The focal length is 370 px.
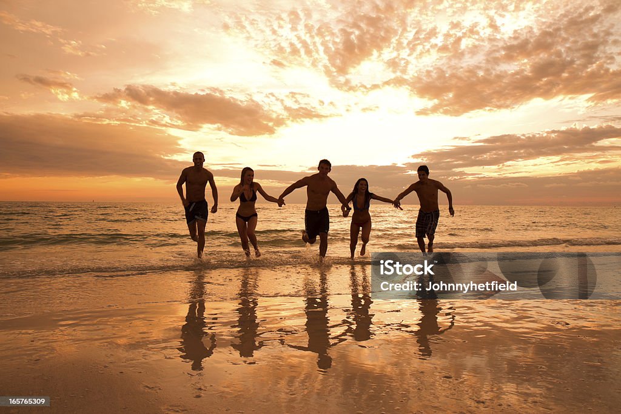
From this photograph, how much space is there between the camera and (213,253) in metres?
13.1

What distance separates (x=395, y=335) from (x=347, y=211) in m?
6.17

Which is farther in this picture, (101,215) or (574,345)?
(101,215)

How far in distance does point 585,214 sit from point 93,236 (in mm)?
68243

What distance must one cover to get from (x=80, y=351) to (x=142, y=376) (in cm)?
99

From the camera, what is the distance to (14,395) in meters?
2.66

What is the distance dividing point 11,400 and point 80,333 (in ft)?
4.91

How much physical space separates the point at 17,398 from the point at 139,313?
7.45 feet

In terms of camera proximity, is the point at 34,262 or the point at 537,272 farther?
the point at 34,262

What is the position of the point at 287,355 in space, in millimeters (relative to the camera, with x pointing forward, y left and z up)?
(3346, 208, -1327)

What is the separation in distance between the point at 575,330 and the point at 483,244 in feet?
42.2

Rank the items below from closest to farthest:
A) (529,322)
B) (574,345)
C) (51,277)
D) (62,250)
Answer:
(574,345) < (529,322) < (51,277) < (62,250)

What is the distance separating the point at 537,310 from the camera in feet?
16.3

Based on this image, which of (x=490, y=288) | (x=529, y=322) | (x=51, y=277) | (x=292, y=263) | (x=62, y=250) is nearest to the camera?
(x=529, y=322)

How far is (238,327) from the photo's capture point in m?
4.22

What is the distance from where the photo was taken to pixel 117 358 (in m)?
3.31

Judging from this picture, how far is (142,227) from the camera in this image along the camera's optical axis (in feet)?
82.7

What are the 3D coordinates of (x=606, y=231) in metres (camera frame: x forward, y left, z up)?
(25.64, -20.27, -1.66)

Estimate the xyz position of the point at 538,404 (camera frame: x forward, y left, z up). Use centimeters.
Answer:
(248, -151, -131)

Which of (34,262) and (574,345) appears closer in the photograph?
(574,345)

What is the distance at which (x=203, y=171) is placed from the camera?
32.8 ft

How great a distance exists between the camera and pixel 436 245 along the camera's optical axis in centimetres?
1658

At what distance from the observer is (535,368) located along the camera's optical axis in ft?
10.0
